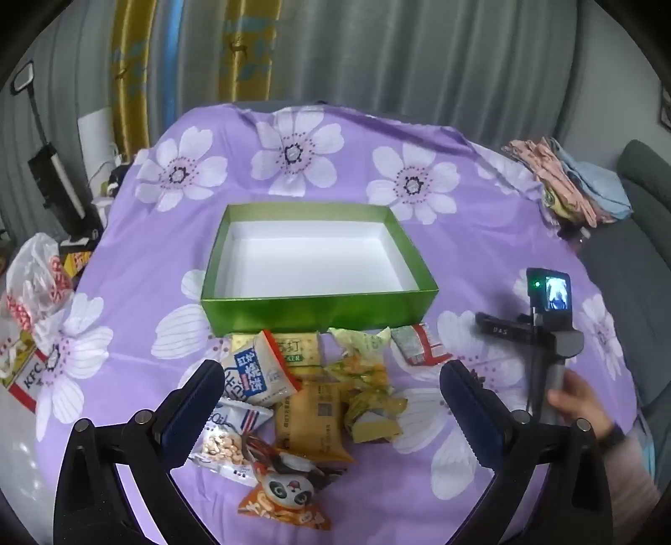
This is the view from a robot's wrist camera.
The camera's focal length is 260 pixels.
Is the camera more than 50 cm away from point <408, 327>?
no
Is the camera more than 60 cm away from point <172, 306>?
no
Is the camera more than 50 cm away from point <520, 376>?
no
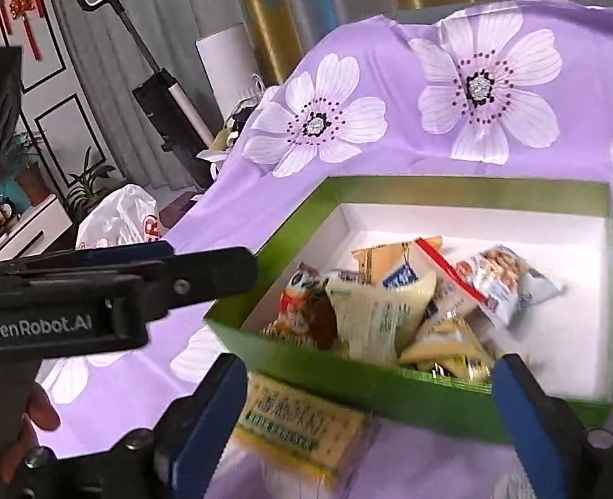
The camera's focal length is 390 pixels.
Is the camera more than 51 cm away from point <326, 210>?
no
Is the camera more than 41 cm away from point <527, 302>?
no
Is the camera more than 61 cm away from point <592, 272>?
no
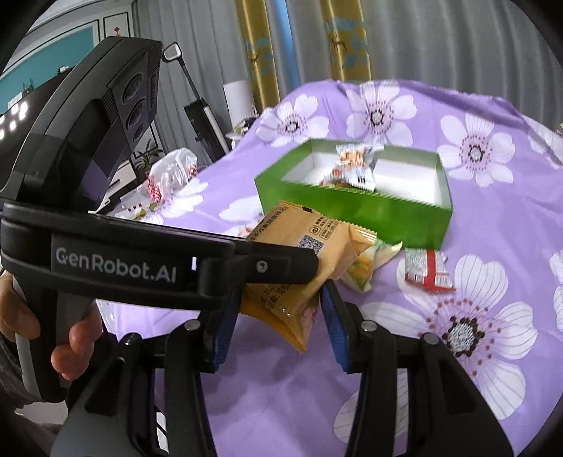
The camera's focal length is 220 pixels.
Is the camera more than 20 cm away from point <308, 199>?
yes
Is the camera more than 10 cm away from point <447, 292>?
yes
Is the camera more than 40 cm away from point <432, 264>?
no
